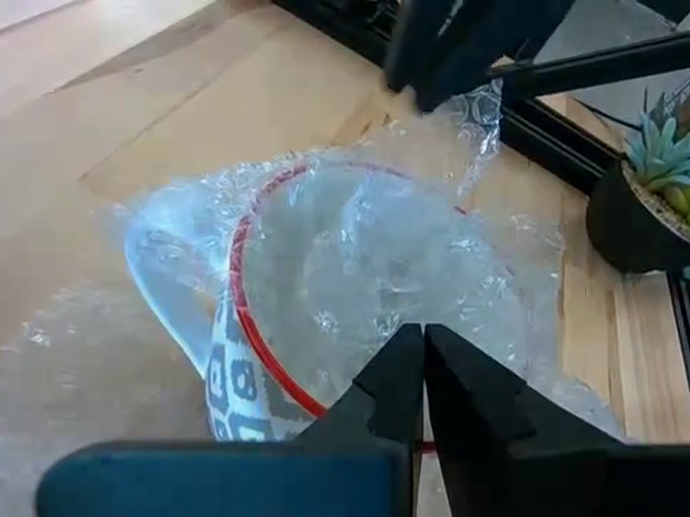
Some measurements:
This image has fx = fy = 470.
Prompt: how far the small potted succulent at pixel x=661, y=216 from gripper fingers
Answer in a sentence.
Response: From the fingertips, the distance to the small potted succulent at pixel x=661, y=216 comes to 29 centimetres.

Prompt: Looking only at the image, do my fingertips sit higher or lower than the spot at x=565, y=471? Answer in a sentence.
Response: The fingertips are higher in the image.

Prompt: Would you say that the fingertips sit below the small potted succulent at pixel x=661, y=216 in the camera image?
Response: Yes.

